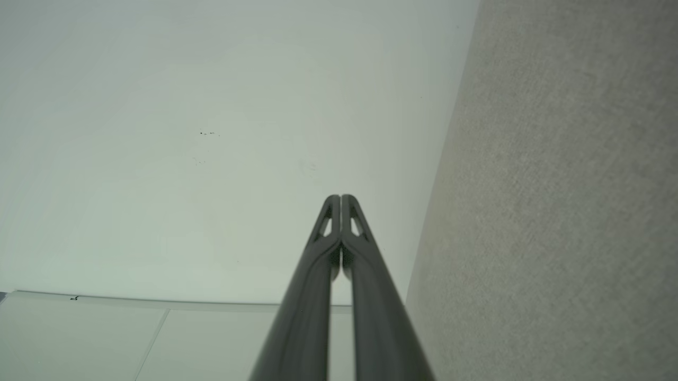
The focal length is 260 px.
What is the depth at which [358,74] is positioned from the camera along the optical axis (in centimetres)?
45.0

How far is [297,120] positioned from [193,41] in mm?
213

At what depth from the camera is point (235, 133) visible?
0.502 metres

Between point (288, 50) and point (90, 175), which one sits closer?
point (288, 50)

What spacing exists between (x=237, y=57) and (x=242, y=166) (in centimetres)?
20.8

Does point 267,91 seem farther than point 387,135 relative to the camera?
No

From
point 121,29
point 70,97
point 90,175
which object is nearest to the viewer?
point 121,29

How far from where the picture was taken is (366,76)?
0.452 metres

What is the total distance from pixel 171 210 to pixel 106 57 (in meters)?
0.331

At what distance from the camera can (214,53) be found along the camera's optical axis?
0.430 m

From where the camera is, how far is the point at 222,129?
0.501m

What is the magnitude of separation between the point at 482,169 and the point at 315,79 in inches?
12.68

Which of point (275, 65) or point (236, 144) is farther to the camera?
point (236, 144)

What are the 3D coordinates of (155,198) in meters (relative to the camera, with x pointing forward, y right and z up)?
(0.588, -0.419, -0.021)

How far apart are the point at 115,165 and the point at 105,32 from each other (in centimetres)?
26.3

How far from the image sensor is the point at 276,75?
17.50 inches

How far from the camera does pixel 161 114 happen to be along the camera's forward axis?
0.485 meters

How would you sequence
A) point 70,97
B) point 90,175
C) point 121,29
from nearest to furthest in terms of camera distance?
point 121,29
point 70,97
point 90,175

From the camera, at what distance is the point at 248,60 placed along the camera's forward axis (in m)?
0.434

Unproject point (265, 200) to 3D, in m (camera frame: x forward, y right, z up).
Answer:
(0.591, -0.165, -0.026)

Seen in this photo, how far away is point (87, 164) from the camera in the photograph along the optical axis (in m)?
0.541

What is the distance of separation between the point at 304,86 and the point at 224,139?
19.4cm

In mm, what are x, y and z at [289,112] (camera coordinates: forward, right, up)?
(478, -90, 141)
